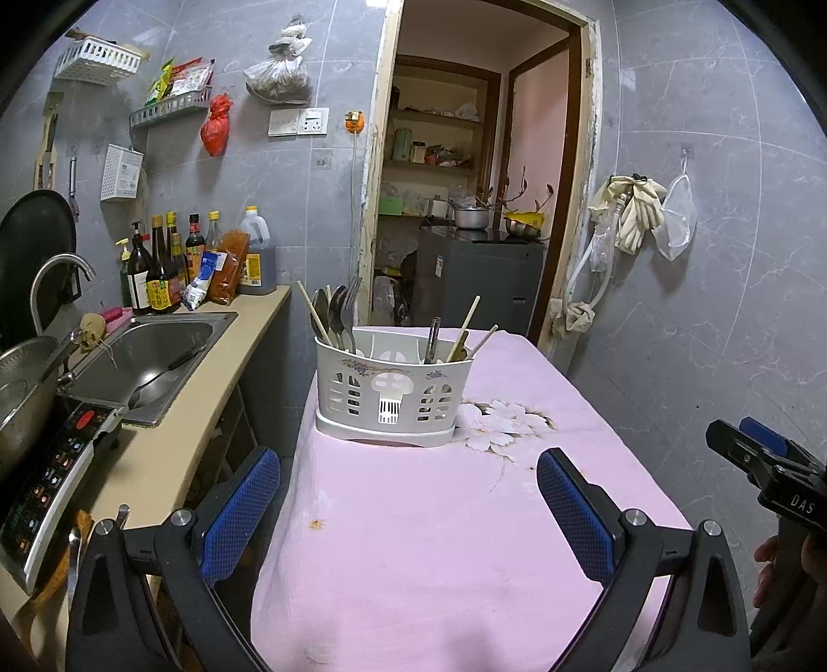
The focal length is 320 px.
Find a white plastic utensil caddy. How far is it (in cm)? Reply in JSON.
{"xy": [380, 395], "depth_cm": 36.3}
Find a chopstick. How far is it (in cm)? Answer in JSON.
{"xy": [323, 330], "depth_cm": 35.3}
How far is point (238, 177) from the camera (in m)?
0.717
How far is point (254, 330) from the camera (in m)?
0.636
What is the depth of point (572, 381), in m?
1.182
